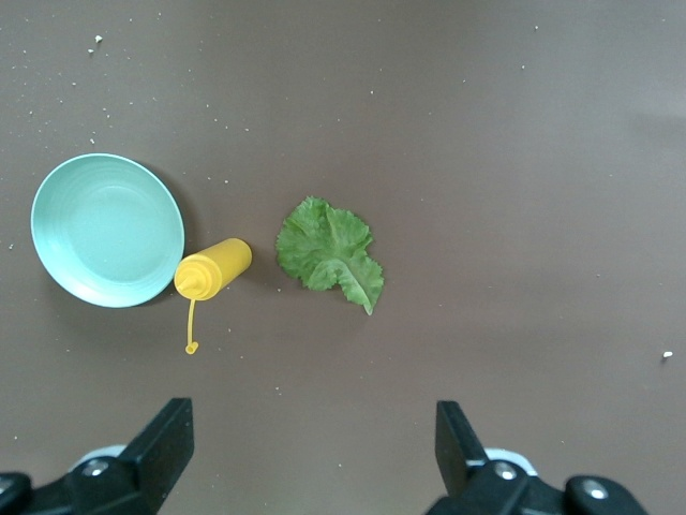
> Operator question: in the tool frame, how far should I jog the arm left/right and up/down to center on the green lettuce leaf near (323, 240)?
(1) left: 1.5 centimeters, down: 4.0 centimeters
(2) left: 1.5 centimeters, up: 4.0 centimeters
2
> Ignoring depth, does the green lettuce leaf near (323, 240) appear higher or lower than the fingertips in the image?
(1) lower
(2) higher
2
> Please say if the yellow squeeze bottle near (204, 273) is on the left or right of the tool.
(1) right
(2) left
2
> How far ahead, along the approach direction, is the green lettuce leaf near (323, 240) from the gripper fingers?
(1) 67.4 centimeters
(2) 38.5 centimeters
2
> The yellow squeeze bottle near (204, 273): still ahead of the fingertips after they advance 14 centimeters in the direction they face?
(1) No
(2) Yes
2
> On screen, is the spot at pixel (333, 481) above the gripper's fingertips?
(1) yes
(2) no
2
